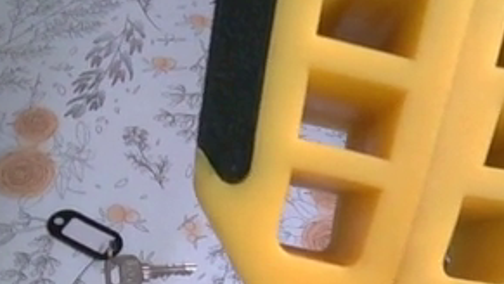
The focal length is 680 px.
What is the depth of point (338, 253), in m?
0.084
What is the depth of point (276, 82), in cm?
7.0
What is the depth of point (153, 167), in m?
0.454
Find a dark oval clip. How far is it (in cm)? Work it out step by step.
Pixel: (68, 225)
Edge pixels: (51, 217), (118, 252)
Size in the image = sqrt((118 - 51)**2 + (252 - 217)**2) = 76 px
Physical size ~ 4.8 cm
Distance = focal length * physical size / size in the image = 680 * 4.8 / 76 = 42.9 cm
